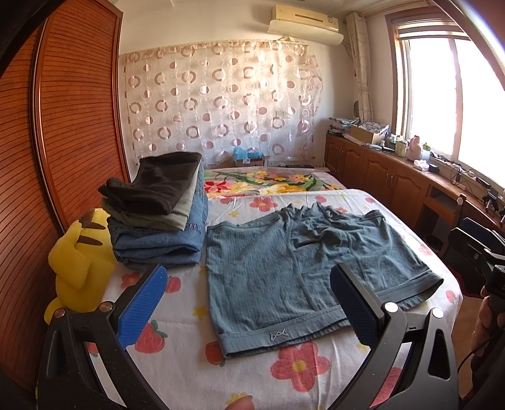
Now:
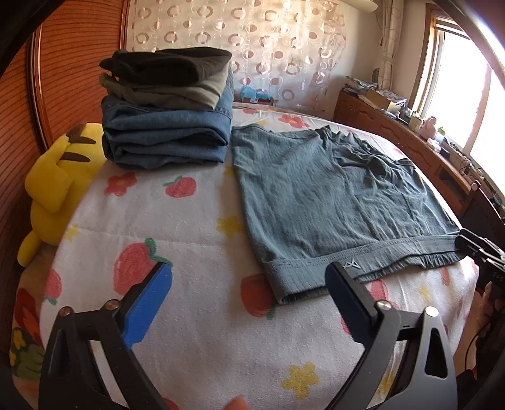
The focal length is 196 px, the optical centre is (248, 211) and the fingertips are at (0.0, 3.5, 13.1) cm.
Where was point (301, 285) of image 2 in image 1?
[236, 348]
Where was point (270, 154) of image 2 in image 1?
[234, 249]
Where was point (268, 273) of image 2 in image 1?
[219, 341]
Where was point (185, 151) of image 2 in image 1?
[170, 260]
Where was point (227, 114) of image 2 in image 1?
[196, 228]
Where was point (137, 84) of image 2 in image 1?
[128, 212]
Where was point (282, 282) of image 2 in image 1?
[225, 347]
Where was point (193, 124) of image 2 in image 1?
[171, 244]
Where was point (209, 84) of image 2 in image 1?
[178, 209]
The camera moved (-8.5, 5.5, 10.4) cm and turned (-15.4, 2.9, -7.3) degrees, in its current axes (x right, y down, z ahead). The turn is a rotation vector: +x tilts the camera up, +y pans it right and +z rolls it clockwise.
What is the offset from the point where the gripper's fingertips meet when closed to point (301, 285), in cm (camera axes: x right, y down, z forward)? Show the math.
In image 1: (236, 348)
Lens distortion: too large to triangulate
Depth ~ 13.7 cm
Right of the camera ~ 4.0 cm
Down from the camera ~ 5.6 cm
Offset = (right, down, depth) - fingertips = (4.0, 5.6, 13.7) - (0.0, 3.5, 13.1) = (4.0, 2.1, 0.6) cm
Is that point where the fingertips would close? no
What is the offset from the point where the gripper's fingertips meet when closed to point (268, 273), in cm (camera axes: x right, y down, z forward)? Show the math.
In image 1: (219, 341)
Lens distortion: too large to triangulate
Depth ~ 14.9 cm
Right of the camera ~ 1.6 cm
Down from the camera ~ 4.9 cm
Offset = (right, down, depth) - fingertips = (1.6, 4.9, 14.9) - (0.0, 3.5, 13.1) = (1.6, 1.4, 1.8) cm
Is that point where the fingertips would close? no
